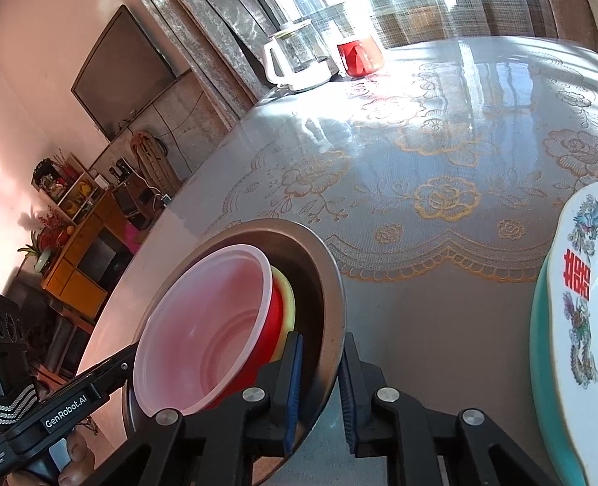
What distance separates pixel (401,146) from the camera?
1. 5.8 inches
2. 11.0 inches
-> 2.
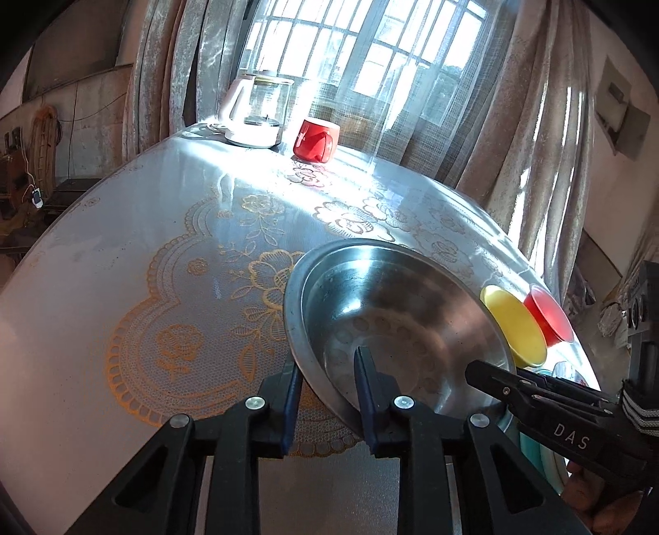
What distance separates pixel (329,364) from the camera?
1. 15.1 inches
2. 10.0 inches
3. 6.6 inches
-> 3.
